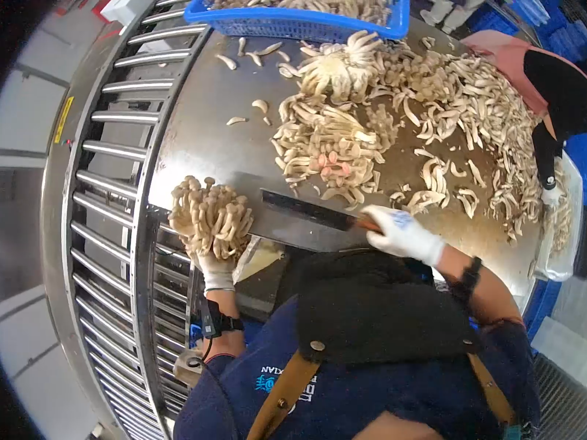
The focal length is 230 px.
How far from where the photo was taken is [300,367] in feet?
0.583

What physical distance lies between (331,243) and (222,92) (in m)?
0.515

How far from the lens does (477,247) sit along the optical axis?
0.536 meters

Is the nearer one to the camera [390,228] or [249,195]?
[390,228]

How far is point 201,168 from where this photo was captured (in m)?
0.567

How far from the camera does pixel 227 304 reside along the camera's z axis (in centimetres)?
41.5

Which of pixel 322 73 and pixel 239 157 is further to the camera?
pixel 239 157

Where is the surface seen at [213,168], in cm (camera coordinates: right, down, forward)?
(-21.6, -13.8, 56.8)

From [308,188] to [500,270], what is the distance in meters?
0.733

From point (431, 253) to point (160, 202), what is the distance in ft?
2.225

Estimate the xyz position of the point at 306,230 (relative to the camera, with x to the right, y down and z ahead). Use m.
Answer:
(0.032, 0.025, 0.559)

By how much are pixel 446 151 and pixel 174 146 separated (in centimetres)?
78.1

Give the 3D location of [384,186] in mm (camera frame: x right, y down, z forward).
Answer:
(231, -87, 538)

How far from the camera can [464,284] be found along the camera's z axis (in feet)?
0.910

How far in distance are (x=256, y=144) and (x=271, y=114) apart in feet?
0.291

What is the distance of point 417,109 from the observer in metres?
0.509

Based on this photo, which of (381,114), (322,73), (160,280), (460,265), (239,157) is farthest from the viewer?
(160,280)

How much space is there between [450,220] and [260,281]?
3.929ft

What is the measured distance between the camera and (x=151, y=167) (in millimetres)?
569

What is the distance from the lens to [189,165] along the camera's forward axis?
1.870 feet

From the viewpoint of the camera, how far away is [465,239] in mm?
540

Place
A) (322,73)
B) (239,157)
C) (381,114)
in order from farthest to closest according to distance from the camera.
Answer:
(239,157), (381,114), (322,73)
